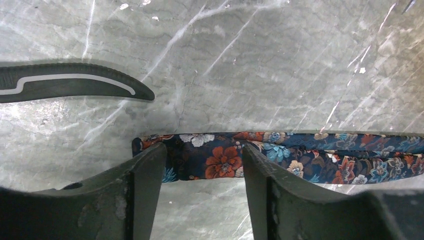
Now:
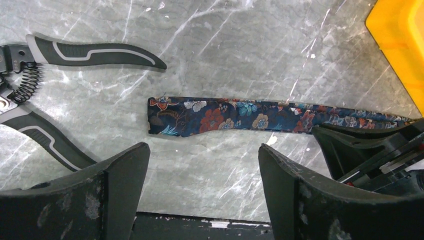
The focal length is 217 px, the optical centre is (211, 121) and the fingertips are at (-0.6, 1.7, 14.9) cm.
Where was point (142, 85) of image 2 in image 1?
[118, 121]
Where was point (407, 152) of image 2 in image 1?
out of view
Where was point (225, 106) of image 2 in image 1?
[244, 145]
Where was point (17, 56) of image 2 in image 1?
out of view
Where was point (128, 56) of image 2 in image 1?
[91, 85]
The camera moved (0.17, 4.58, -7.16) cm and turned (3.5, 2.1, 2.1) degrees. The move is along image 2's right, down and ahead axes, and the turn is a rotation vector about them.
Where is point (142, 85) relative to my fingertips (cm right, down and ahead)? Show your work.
Match in image 1: (118, 121)
Lens distortion: small
Corrected for the turn = (118, 121) rotated by (-3.5, -2.1, -2.1) degrees = (109, 138)
Parallax in y = 138 − 85 = 53 px
Pixels from centre = 138 − 121 = 17 px
Depth = (focal length × move down − pixels from centre × move ahead) / parallax = (217 × 4.58 − 17 × (-7.16)) / 53 = (993.86 − (-121.72)) / 53 = 1115.58 / 53 = 21.0 cm
Right of the camera = (x − centre x) × depth / focal length = (142 − 211) × 21.0 / 217 = -6.7 cm
Down from the camera = (y − centre y) × depth / focal length = (85 − 121) × 21.0 / 217 = -3.5 cm
Offset = (right, down, depth) − fingertips = (-6.7, -3.5, 21.0) − (-0.6, 1.7, 14.9) = (-6.1, -5.2, 6.1) cm
Is that point where the fingertips would close? no
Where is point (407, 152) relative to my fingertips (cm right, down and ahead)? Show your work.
Match in image 1: out of view, so can't triangulate
Depth by eye ≈ 19.5 cm
Right of the camera ≈ 17.9 cm
Down from the camera ≈ 2.9 cm
Offset = (right, down, depth) − fingertips = (17.9, 2.9, 19.5) − (-0.6, 1.7, 14.9) = (18.5, 1.2, 4.6) cm
Is that point where the fingertips would close? no
